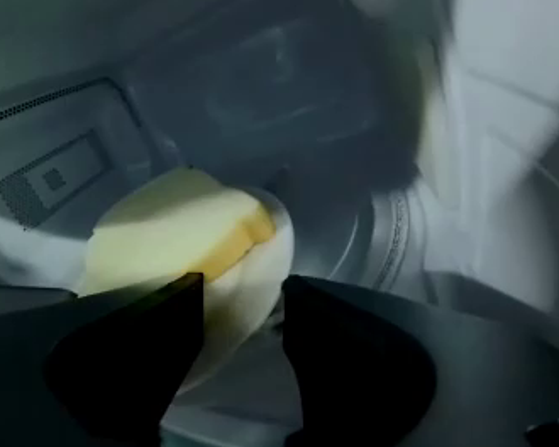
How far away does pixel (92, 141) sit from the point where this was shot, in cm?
~23.5 centimetres
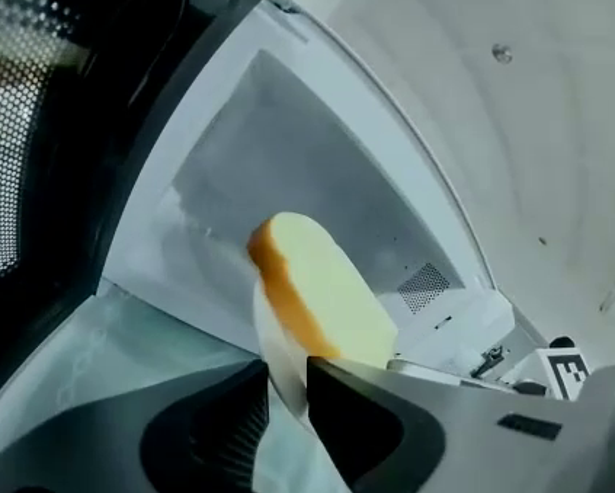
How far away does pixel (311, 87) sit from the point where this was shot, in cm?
~10.4 centimetres
